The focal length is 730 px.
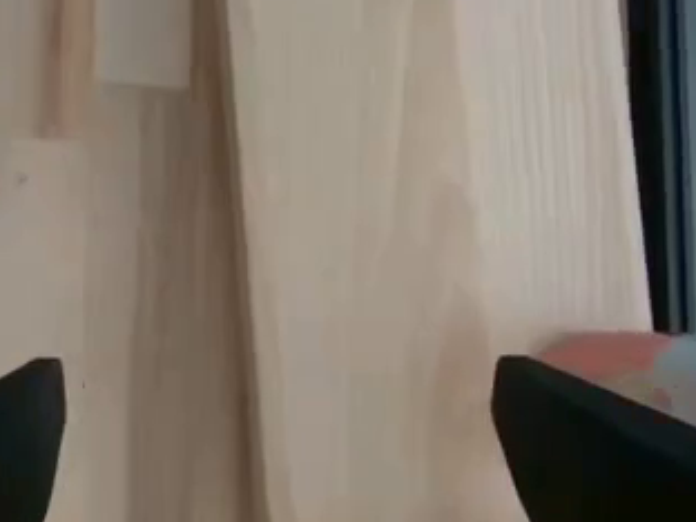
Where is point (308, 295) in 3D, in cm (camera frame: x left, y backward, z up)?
(1.6, -27.1, -1.3)

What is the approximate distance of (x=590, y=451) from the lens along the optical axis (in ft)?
0.293

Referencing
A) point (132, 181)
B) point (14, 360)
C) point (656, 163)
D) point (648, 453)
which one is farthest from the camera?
point (656, 163)

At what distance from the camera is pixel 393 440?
0.931ft

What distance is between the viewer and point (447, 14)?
0.308 metres

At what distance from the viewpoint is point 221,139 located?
306 mm

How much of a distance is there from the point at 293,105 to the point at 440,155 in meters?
0.066

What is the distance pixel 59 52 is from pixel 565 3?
220mm

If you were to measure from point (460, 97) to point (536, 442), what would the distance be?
8.95 inches

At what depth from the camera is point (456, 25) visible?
310 mm

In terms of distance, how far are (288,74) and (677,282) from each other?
24.1 cm

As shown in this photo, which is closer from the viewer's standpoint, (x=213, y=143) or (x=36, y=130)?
(x=36, y=130)

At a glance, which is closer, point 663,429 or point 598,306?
point 663,429

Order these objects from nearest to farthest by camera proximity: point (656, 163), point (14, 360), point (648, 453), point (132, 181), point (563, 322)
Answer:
1. point (648, 453)
2. point (14, 360)
3. point (132, 181)
4. point (563, 322)
5. point (656, 163)

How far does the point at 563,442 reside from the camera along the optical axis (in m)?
0.095

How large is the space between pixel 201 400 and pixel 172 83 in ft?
0.435

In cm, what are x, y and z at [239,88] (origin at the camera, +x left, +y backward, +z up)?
(4.0, -26.3, 6.3)

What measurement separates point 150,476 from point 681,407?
0.191 meters

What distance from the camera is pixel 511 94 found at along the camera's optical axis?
1.051 ft

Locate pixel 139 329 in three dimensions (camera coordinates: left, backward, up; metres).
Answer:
(0.084, -0.283, -0.027)

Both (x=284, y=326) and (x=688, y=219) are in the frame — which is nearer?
(x=284, y=326)

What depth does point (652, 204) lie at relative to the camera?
40.1cm

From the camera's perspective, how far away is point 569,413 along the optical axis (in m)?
0.093
